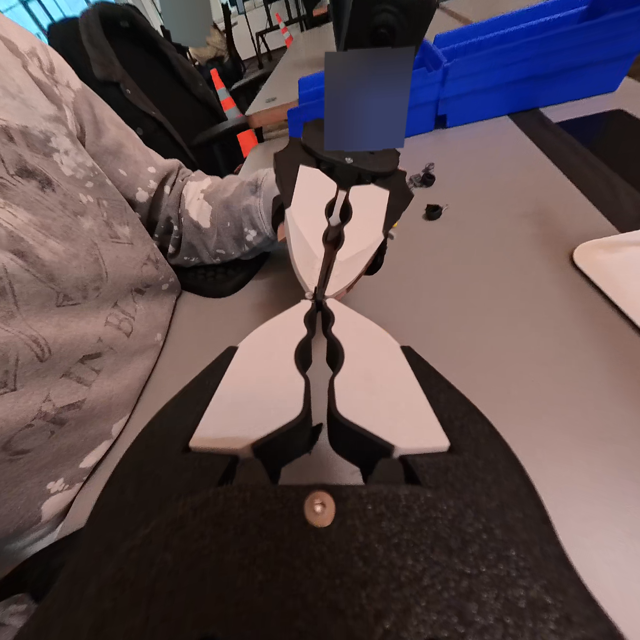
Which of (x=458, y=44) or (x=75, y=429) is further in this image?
(x=458, y=44)

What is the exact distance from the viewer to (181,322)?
37.3 centimetres

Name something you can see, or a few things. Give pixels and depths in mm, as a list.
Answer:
- white tray [613,270]: 261 mm

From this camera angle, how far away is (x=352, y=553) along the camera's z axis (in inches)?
1.73

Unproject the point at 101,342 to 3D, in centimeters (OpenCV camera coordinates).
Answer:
(-21.9, 2.2, 26.9)

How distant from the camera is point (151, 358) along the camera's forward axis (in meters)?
0.33

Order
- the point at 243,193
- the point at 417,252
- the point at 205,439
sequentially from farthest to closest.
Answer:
1. the point at 417,252
2. the point at 243,193
3. the point at 205,439

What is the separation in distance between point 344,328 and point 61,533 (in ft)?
1.10

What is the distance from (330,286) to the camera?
146mm

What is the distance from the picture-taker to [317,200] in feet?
0.55

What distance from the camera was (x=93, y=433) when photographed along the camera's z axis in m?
0.26

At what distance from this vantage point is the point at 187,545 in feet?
0.15

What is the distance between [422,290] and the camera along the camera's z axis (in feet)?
1.01

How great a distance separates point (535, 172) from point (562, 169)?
30 millimetres

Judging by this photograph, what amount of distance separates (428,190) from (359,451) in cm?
45.1

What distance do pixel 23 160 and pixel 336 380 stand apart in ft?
1.10

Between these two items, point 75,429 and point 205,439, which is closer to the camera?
point 205,439

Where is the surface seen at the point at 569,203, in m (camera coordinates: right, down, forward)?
(0.307, -0.144, 0.331)
